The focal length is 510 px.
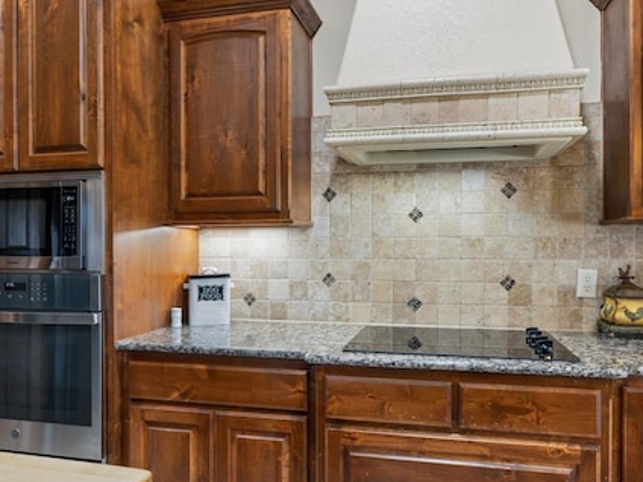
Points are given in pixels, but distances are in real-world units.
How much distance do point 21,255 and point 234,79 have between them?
1117 mm

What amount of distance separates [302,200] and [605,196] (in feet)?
4.28

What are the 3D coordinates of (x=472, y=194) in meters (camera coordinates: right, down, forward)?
(0.69, -0.21, 2.31)

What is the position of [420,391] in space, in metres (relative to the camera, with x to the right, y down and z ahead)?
(0.33, 0.50, 1.68)

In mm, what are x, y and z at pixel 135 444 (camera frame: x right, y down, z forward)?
(-709, 781, 1980)

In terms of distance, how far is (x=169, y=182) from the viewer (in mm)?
2323

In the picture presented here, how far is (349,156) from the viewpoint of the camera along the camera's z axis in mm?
2174

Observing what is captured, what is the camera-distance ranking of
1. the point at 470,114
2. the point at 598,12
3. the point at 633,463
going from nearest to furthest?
the point at 633,463
the point at 470,114
the point at 598,12

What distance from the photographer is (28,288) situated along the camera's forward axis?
81.1 inches

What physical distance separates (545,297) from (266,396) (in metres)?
1.29

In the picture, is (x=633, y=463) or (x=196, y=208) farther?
(x=196, y=208)

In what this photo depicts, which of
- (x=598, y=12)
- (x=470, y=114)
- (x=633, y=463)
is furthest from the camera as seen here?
(x=598, y=12)

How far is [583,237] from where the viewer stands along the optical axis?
2192 millimetres

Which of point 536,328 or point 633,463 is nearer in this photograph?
point 633,463

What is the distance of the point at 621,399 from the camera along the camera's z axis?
5.08 ft

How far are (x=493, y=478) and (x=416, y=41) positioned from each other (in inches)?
62.3

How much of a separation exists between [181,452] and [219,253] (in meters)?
1.02

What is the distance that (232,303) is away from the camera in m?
2.62

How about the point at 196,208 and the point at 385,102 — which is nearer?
the point at 385,102

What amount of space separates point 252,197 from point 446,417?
3.87ft

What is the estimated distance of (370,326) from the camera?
7.74ft

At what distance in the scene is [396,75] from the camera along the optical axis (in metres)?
1.96

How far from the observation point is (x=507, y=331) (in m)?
2.20
